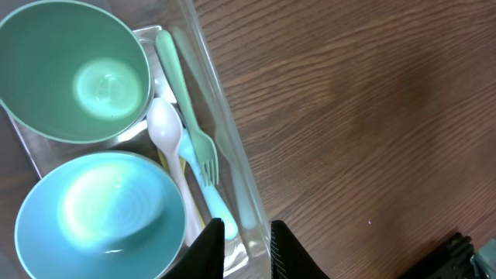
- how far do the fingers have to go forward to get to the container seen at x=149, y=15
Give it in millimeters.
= 210
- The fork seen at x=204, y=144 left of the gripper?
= Yes
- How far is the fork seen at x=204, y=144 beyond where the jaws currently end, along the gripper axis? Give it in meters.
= 0.174
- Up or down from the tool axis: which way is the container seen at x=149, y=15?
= up
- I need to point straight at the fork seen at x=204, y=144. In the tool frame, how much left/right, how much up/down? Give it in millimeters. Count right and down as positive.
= (-48, 53)
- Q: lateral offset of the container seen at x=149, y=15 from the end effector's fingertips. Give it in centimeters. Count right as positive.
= -10.0
